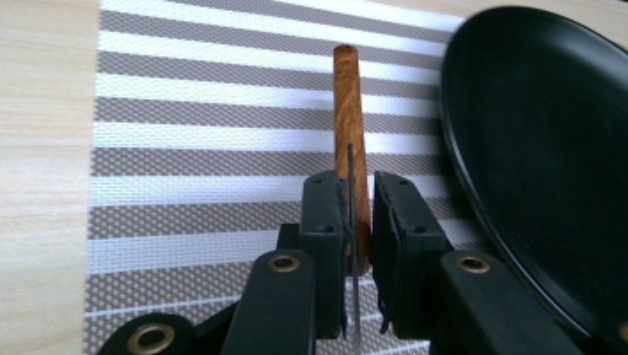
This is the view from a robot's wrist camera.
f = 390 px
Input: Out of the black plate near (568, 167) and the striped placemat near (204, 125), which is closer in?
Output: Out of the black plate near (568, 167) and the striped placemat near (204, 125), closest to the camera is the striped placemat.
